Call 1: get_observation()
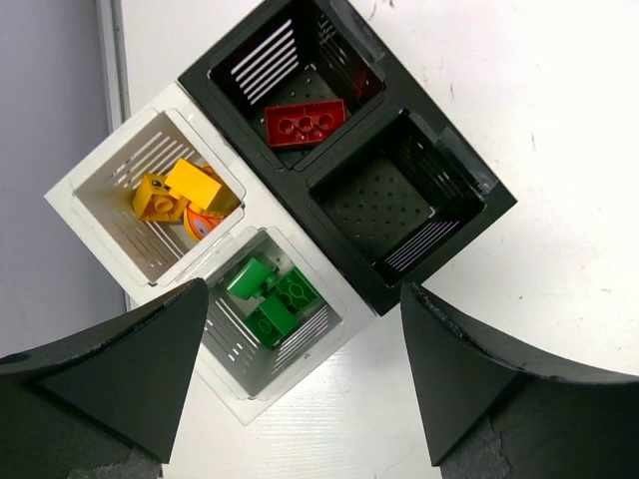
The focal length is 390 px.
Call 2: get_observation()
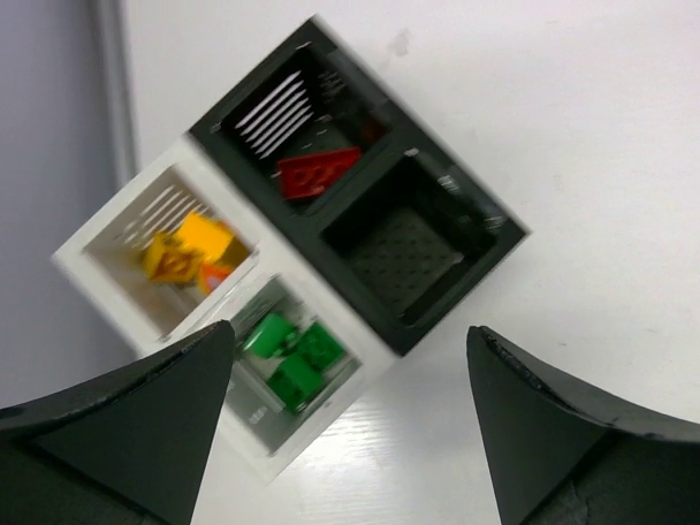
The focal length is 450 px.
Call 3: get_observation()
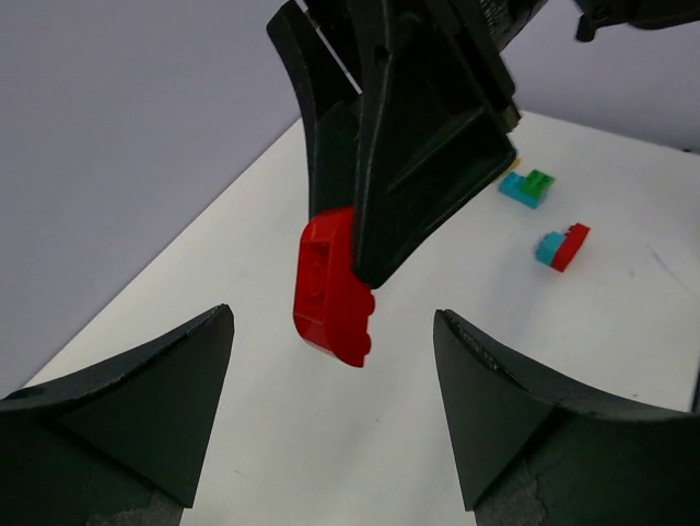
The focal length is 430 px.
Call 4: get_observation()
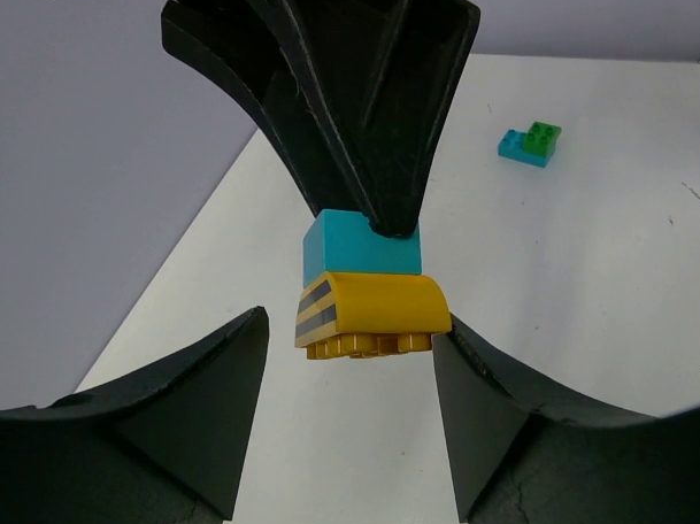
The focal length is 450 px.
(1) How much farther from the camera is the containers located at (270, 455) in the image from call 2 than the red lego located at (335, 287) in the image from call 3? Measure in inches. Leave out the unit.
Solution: 4.0
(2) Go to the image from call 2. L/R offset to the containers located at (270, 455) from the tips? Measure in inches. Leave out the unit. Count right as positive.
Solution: -2.0
